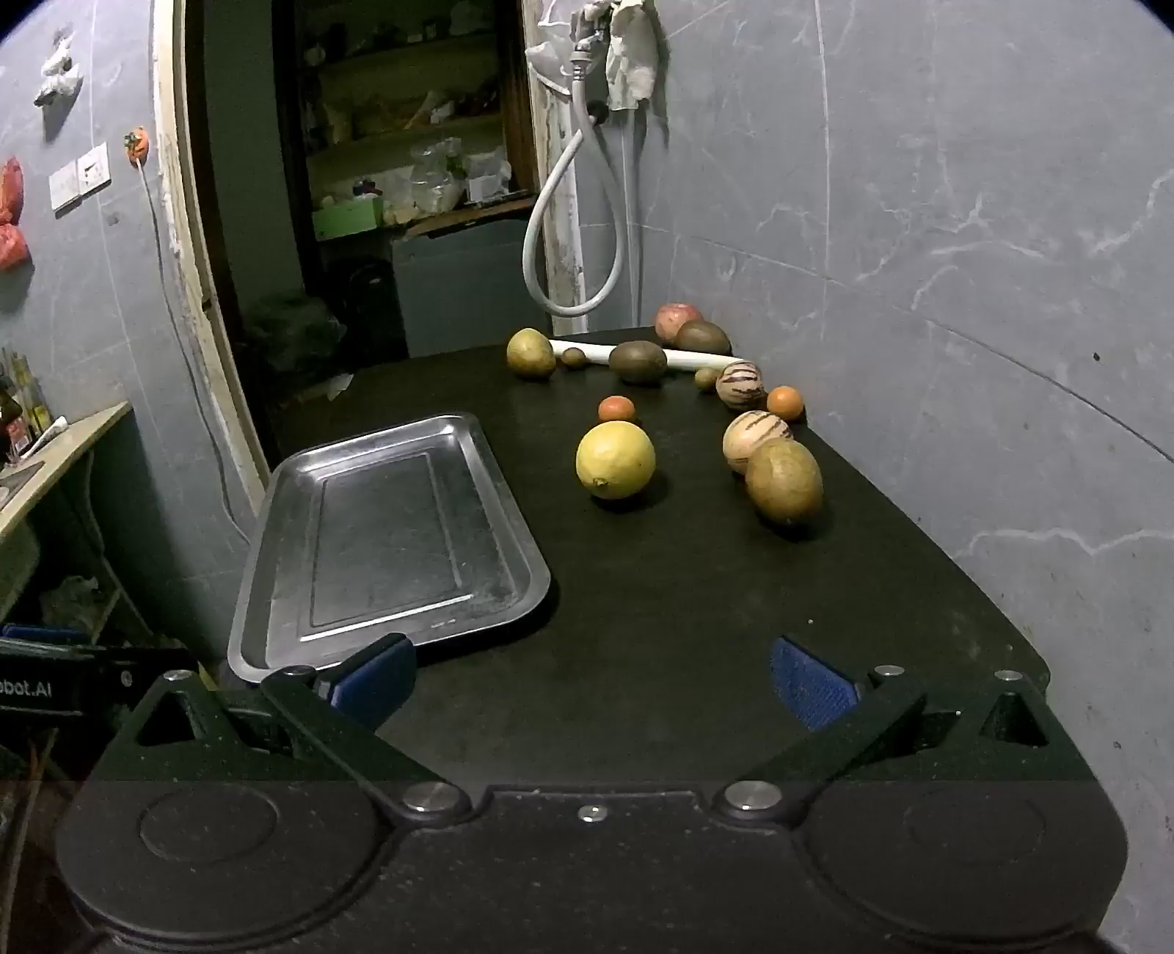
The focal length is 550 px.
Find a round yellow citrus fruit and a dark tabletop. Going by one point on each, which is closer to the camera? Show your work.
Round yellow citrus fruit: pixel (615, 461), depth ~ 38.0 cm
Dark tabletop: pixel (696, 602), depth ~ 31.9 cm
Comparison: 31.9 < 38.0
Answer: dark tabletop
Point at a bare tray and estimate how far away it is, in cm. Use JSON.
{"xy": [513, 579], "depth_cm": 34.0}
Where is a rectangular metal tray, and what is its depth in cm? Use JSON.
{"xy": [388, 542], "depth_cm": 38.6}
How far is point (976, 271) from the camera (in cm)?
25.4
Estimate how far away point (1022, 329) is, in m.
0.232
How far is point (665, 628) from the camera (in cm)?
30.2
